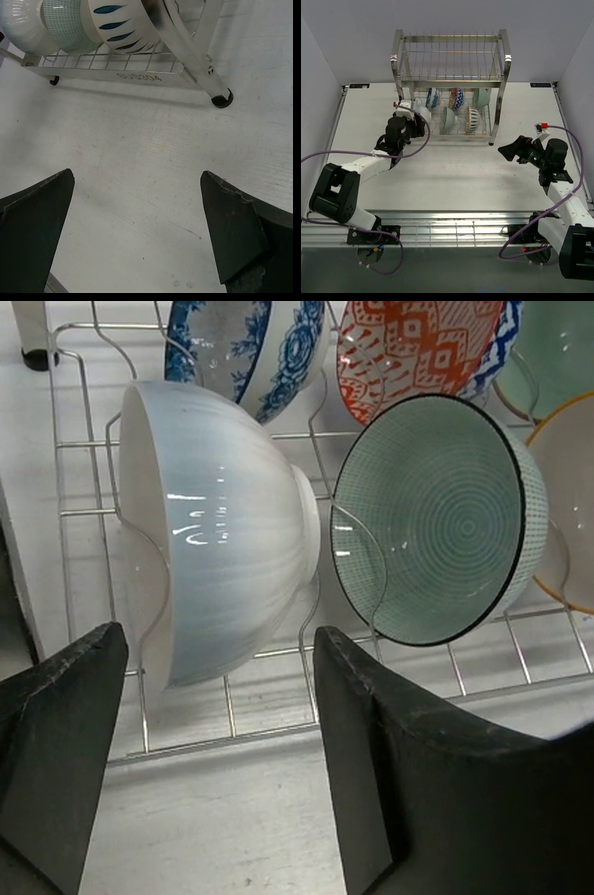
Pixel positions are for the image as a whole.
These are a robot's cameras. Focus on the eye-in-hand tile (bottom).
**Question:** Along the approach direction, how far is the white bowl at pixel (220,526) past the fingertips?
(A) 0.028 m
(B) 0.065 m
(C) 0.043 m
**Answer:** (A) 0.028 m

